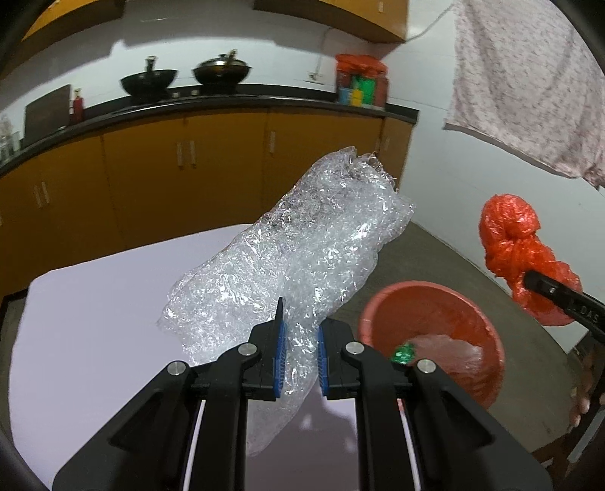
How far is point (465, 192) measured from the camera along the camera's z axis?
1243 mm

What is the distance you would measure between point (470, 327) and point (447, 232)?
133.3cm

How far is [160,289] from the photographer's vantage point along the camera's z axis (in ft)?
1.01

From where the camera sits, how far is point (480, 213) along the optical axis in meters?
1.18

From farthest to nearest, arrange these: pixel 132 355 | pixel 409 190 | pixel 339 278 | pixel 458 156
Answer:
1. pixel 409 190
2. pixel 458 156
3. pixel 132 355
4. pixel 339 278

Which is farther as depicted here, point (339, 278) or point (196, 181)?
point (196, 181)

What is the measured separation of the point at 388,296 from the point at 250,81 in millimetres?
1543

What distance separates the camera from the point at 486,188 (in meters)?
1.09

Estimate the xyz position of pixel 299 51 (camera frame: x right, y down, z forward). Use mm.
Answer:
(-21, -1397, 1240)

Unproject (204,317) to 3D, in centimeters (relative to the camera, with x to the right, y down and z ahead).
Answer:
(-5.5, 4.0, 11.7)

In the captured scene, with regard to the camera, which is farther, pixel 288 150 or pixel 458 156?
pixel 458 156

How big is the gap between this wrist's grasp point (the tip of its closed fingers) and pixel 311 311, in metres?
0.03

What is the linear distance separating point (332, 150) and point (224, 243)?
40.18 inches

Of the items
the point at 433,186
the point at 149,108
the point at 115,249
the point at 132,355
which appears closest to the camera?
the point at 132,355

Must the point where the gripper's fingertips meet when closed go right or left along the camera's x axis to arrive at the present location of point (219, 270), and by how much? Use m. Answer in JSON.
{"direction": "left", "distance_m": 0.048}

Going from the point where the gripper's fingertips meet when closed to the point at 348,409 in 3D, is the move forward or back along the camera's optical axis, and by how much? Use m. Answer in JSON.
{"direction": "forward", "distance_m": 0.069}

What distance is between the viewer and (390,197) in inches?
5.07

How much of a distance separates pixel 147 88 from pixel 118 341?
3.666 feet

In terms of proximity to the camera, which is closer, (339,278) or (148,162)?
(339,278)

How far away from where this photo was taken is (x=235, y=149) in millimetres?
961

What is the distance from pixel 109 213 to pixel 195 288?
1.04 metres

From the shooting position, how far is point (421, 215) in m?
1.60

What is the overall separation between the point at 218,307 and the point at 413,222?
6.020 ft

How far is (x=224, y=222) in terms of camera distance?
114.6 centimetres

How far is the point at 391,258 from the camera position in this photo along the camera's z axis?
50.19 inches

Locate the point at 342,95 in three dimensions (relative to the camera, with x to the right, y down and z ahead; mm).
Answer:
(294, -1101, 1429)

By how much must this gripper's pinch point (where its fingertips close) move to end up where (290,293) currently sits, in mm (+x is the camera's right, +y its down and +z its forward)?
(-5, -13, -25)
